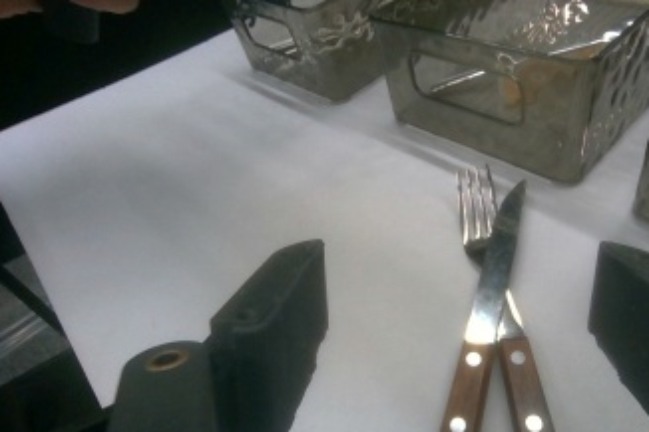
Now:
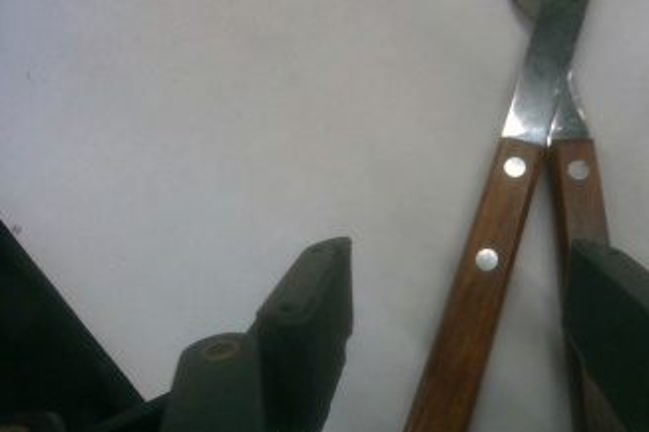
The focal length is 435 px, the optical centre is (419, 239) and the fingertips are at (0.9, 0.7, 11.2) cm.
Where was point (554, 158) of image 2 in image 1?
[502, 351]
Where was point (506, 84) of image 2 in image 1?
[467, 307]
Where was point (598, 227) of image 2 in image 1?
[537, 396]
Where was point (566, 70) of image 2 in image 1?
[505, 295]
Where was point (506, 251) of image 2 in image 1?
[471, 418]
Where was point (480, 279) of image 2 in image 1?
out of view
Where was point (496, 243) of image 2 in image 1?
[464, 413]
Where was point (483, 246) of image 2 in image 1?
[455, 415]
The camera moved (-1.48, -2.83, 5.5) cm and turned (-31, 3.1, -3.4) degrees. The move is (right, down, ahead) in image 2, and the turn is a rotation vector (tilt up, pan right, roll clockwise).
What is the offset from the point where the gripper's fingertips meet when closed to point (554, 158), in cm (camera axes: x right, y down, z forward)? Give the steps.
Match in image 1: (502, 351)
Lens distortion: small
With the camera's turn undone = (502, 351) rotated by (31, -3.1, 3.4) degrees = (478, 114)
Shift in x = 478 − 554 = -76 px
Pixels from centre = 478 − 419 = 59 px
Depth = (focal length × move right − pixels from centre × move ahead) / shift = (435 × (-1.48) − 59 × 5.5) / (-76) = (-643.8 − 324.5) / (-76) = -968.3 / (-76) = 12.7 cm
Right of the camera = (x − centre x) × depth / focal length = (554 − 419) × 12.7 / 435 = 3.9 cm
Down from the camera = (y − centre y) × depth / focal length = (158 − 239) × 12.7 / 435 = -2.4 cm
Offset = (right, down, depth) − fingertips = (3.9, -2.4, 12.7) − (0.9, 0.7, 11.2) = (3.0, -3.1, 1.5) cm
Between the fingers? no
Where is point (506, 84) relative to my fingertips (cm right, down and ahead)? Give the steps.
Match in image 1: (467, 307)
Lens distortion: small
With the camera's turn undone = (467, 307) rotated by (31, -3.1, 3.4) degrees = (448, 65)
Shift in x = 448 − 506 = -58 px
Pixels from centre = 448 − 419 = 29 px
Depth = (focal length × move right − pixels from centre × move ahead) / shift = (435 × (-1.48) − 29 × 5.5) / (-58) = (-643.8 − 159.5) / (-58) = -803.3 / (-58) = 13.8 cm
Right of the camera = (x − centre x) × depth / focal length = (506 − 419) × 13.8 / 435 = 2.8 cm
Down from the camera = (y − centre y) × depth / focal length = (84 − 239) × 13.8 / 435 = -4.9 cm
Offset = (right, down, depth) − fingertips = (2.8, -4.9, 13.8) − (0.9, 0.7, 11.2) = (1.9, -5.6, 2.6) cm
Between the fingers? no
